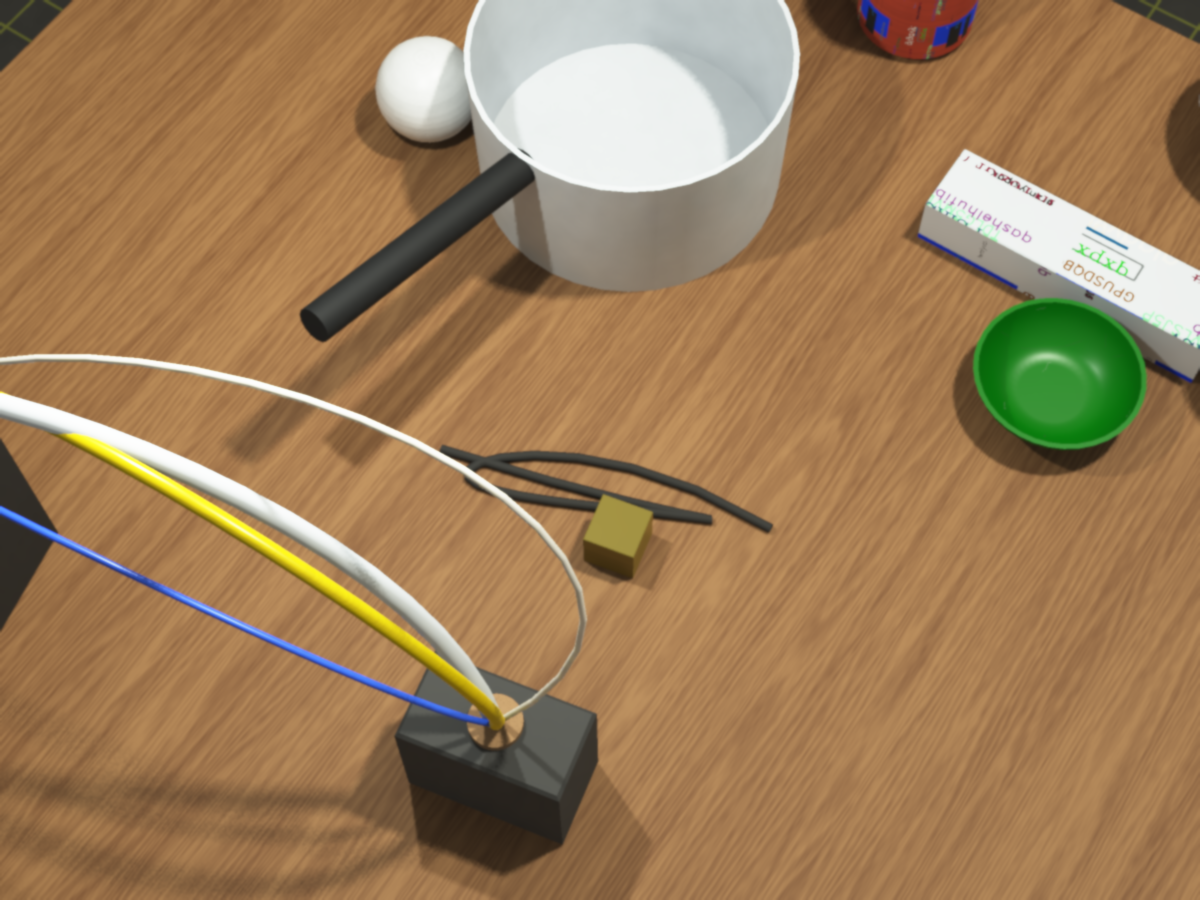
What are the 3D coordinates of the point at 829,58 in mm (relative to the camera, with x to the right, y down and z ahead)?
(153, -261, 1317)

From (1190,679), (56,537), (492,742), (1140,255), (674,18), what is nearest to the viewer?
(56,537)

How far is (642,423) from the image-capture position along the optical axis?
1194mm

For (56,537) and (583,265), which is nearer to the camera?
(56,537)

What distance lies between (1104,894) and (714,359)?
1.272ft

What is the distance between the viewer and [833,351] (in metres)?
1.216

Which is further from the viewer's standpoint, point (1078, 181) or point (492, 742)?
point (1078, 181)

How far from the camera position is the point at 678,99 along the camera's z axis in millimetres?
1298

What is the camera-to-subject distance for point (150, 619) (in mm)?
1139

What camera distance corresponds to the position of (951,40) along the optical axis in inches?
51.18

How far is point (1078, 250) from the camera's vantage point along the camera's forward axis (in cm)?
120.2

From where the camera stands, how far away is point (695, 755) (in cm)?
110.0

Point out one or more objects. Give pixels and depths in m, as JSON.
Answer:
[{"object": "ball", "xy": [424, 89], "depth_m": 1.234}]

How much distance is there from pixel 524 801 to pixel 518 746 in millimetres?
34

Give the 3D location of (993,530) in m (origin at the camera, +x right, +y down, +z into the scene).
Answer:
(0.231, 0.047, 1.161)

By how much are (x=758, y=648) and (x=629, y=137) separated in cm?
36.0

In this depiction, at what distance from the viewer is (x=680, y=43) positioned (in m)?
1.309
